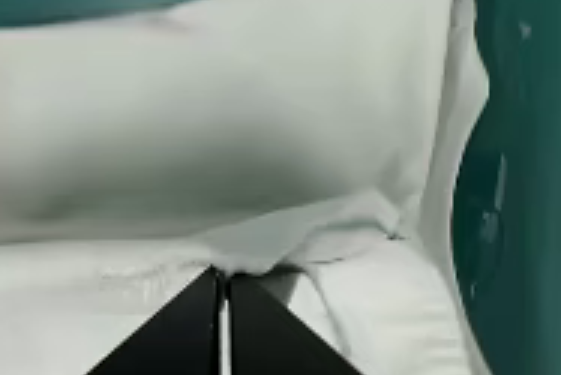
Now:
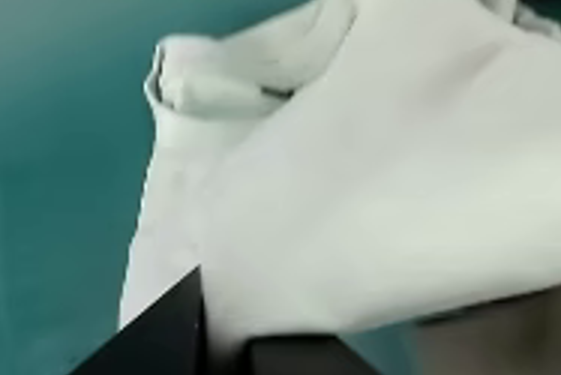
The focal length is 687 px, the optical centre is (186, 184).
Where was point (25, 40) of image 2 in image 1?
out of view
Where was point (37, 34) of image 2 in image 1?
out of view
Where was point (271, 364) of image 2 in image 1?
on the gripper
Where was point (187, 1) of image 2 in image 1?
out of view
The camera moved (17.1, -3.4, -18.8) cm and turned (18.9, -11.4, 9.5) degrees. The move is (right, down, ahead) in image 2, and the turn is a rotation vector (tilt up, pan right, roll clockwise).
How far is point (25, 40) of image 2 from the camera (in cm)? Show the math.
Same point in image 1: out of view, so can't triangulate
Depth by eye ≈ 49.8 cm
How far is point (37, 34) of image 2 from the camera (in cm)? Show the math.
Same point in image 1: out of view, so can't triangulate
Depth by eye ≈ 49.3 cm
